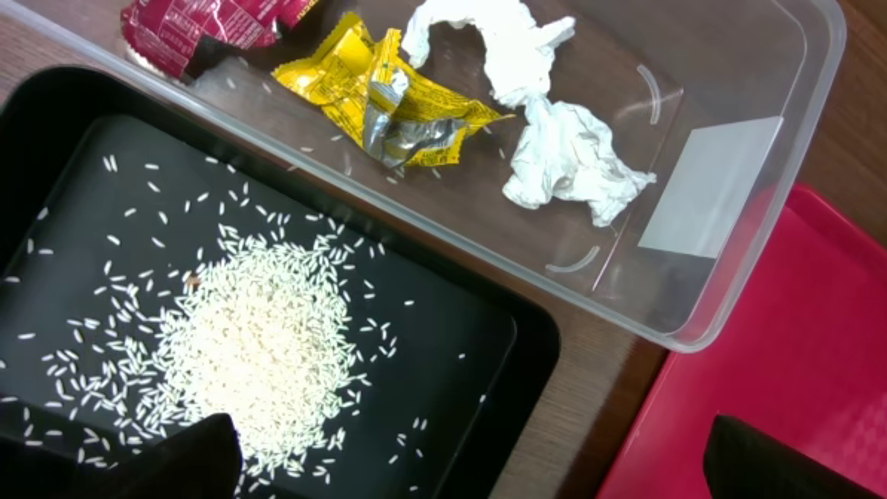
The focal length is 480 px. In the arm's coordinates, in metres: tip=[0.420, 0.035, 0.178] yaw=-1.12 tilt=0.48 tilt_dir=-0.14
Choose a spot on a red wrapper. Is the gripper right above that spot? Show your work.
Red wrapper: at (167, 24)
Spot straight below the gripper: (383, 309)
Offset right in the picture ≈ -0.098 m
Offset up in the picture ≈ 0.135 m
Picture right, in the arm's axes = (cos(yaw), sin(yaw)) = (cos(-1.12), sin(-1.12)) = (0.436, -0.900)
Picture up, in the arm's axes = (-sin(yaw), cos(yaw)) = (0.900, 0.436)
Move = offset right × picture right + offset up × picture up = -0.098 × (0.436, -0.900) + 0.135 × (0.900, 0.436) = (0.079, 0.147) m
Target = tip + move = (0.420, 0.035) + (0.079, 0.147) = (0.499, 0.182) m
Length of the move = √(0.079² + 0.147²) = 0.167 m
Lined up (within 0.02 m)? 0.167 ≥ 0.02, so no
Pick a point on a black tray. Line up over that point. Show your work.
Black tray: at (78, 118)
Spot straight below the gripper: (383, 309)
Offset right in the picture ≈ -0.140 m
Offset up in the picture ≈ 0.094 m
Picture right, in the arm's axes = (cos(yaw), sin(yaw)) = (cos(-1.12), sin(-1.12)) = (0.436, -0.900)
Picture up, in the arm's axes = (-sin(yaw), cos(yaw)) = (0.900, 0.436)
Move = offset right × picture right + offset up × picture up = -0.140 × (0.436, -0.900) + 0.094 × (0.900, 0.436) = (0.024, 0.167) m
Target = tip + move = (0.420, 0.035) + (0.024, 0.167) = (0.444, 0.202) m
Length of the move = √(0.024² + 0.167²) = 0.169 m
Lined up before the move (within 0.02 m)? 0.169 ≥ 0.02, so no
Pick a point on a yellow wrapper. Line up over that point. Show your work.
Yellow wrapper: at (407, 118)
Spot straight below the gripper: (383, 309)
Offset right in the picture ≈ 0.009 m
Offset up in the picture ≈ 0.100 m
Picture right, in the arm's axes = (cos(yaw), sin(yaw)) = (cos(-1.12), sin(-1.12)) = (0.436, -0.900)
Picture up, in the arm's axes = (-sin(yaw), cos(yaw)) = (0.900, 0.436)
Move = offset right × picture right + offset up × picture up = 0.009 × (0.436, -0.900) + 0.100 × (0.900, 0.436) = (0.094, 0.036) m
Target = tip + move = (0.420, 0.035) + (0.094, 0.036) = (0.514, 0.071) m
Length of the move = √(0.094² + 0.036²) = 0.101 m
Lined up before the move (within 0.02 m)? 0.101 ≥ 0.02, so no
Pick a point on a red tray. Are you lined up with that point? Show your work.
Red tray: at (823, 366)
Spot straight below the gripper: (383, 309)
Offset right in the picture ≈ 0.341 m
Offset up in the picture ≈ -0.057 m
Picture right, in the arm's axes = (cos(yaw), sin(yaw)) = (cos(-1.12), sin(-1.12)) = (0.436, -0.900)
Picture up, in the arm's axes = (-sin(yaw), cos(yaw)) = (0.900, 0.436)
Move = offset right × picture right + offset up × picture up = 0.341 × (0.436, -0.900) + (-0.057) × (0.900, 0.436) = (0.097, -0.332) m
Target = tip + move = (0.420, 0.035) + (0.097, -0.332) = (0.517, -0.297) m
Length of the move = √(0.097² + (-0.332)²) = 0.346 m
Lined up (within 0.02 m)? 0.346 ≥ 0.02, so no
